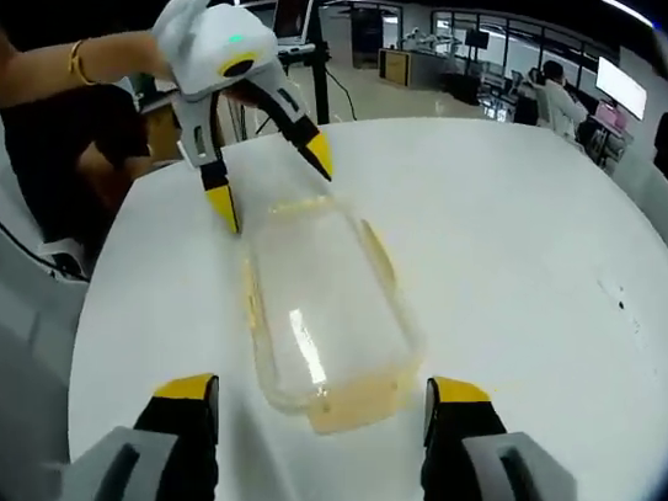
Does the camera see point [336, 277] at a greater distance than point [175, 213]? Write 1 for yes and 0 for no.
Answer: 0
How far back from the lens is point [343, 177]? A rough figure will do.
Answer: 12 inches
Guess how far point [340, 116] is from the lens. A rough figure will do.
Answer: 104 inches
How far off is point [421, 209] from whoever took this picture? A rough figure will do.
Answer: 10 inches
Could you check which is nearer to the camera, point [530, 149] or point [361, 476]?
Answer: point [361, 476]
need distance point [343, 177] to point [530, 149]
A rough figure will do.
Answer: 19 inches
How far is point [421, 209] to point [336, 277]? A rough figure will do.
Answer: 5 inches
